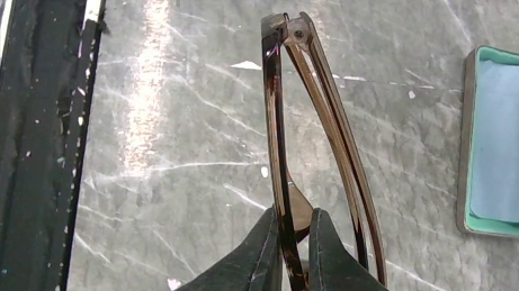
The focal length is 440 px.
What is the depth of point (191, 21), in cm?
35.6
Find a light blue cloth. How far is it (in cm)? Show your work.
Position in the image: (512, 91)
Opposite edges: (506, 220), (513, 65)
Size in pixels = sqrt((513 - 506)^2 + (220 - 65)^2) = 155 px
Physical size: about 13.8 cm
Depth = focal length * physical size / size in pixels = 440 * 13.8 / 155 = 39.2 cm
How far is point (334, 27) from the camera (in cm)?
37.8
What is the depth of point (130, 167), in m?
0.33
